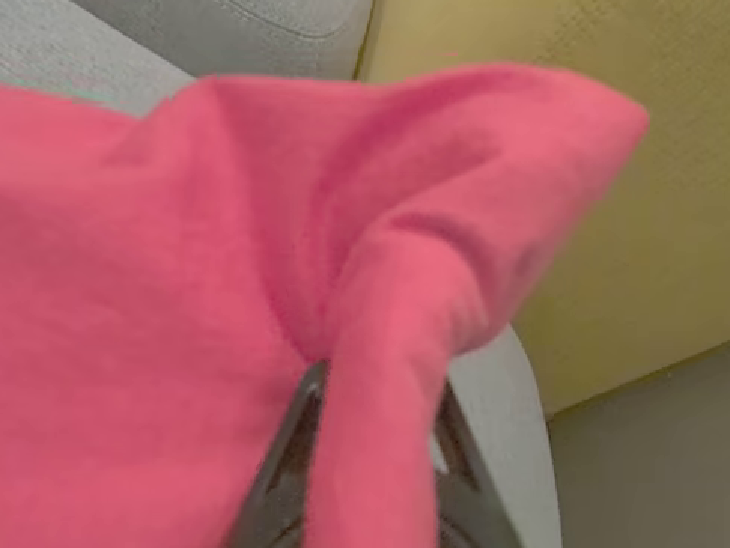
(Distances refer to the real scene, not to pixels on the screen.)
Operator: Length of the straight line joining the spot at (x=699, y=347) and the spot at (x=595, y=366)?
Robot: 7.4 cm
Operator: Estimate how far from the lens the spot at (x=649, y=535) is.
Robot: 53.7 cm
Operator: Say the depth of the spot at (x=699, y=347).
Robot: 53.5 cm
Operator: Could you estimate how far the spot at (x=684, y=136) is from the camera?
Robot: 39.1 cm
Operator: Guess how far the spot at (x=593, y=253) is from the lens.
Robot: 46.3 cm
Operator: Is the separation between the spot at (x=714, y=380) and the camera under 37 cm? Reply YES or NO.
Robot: NO
